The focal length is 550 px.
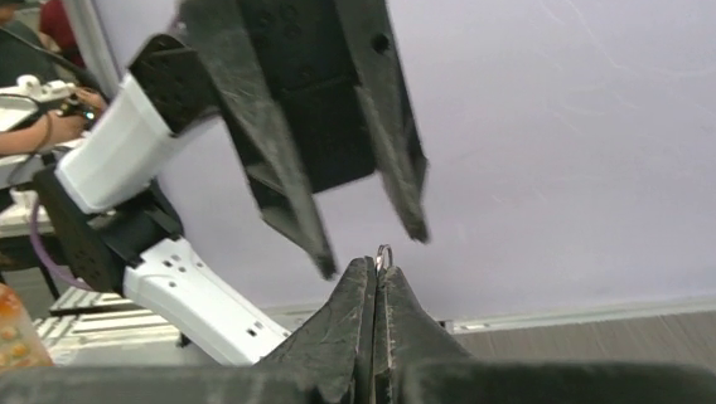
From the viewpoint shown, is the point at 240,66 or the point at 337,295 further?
the point at 240,66

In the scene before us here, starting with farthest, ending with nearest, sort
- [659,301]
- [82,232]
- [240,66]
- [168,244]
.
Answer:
[659,301]
[168,244]
[82,232]
[240,66]

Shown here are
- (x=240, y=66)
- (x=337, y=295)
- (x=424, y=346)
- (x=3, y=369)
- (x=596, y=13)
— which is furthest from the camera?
(x=3, y=369)

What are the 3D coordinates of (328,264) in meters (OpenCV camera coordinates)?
(-0.010, 0.022, 0.190)

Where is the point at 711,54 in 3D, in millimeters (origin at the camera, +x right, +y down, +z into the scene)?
(425, -178, 632)

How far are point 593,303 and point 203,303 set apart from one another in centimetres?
57.6

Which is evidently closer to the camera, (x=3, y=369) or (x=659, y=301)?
(x=3, y=369)

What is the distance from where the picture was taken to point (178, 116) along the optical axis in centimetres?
36.5

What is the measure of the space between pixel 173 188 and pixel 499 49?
469 millimetres

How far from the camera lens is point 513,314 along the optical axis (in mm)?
794

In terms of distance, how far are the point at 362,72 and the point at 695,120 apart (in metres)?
0.626

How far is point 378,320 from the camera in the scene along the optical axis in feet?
0.336

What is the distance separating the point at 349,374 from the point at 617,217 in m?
0.750

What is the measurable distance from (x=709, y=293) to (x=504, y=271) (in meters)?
0.298

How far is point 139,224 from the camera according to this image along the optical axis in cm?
52.5

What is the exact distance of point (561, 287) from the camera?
789 millimetres

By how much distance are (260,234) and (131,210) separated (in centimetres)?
27.4

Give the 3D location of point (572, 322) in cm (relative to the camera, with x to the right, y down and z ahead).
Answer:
(28.5, 16.1, 70.5)

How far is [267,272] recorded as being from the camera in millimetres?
816

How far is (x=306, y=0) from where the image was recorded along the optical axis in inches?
8.85

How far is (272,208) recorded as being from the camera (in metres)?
0.244

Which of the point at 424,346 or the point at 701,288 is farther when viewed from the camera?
the point at 701,288

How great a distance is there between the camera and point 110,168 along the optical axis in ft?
1.480
